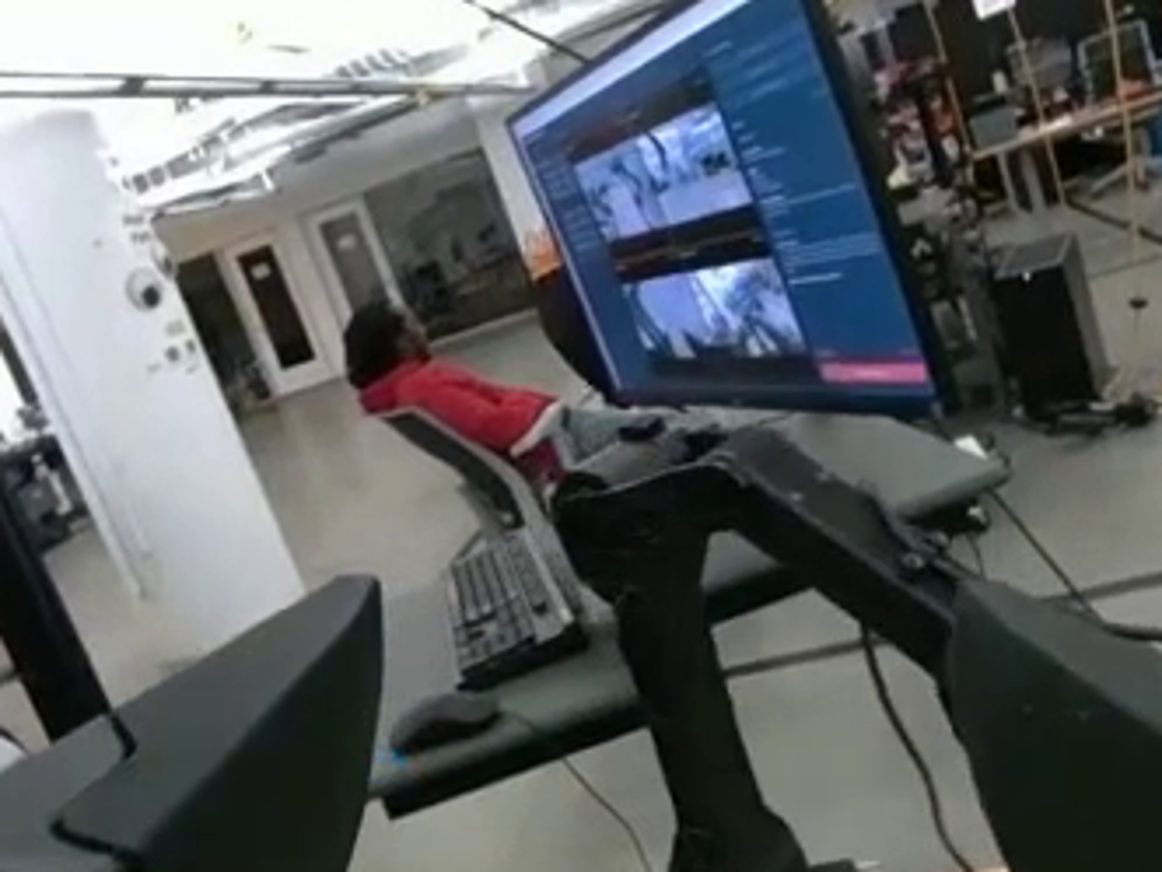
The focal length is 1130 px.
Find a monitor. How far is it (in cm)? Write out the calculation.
Pixel: (694, 145)
Edge pixels: (651, 22), (786, 409)
Span in pixels = sqrt((786 - 651)**2 + (409 - 22)**2) = 410 px
Real span ~ 41.9 cm
Distance from the camera = focal length * real span / span in pixels = 1130 * 41.9 / 410 = 115.5 cm
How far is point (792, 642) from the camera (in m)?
3.164
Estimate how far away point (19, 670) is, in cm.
71.7
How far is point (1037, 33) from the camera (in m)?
5.599
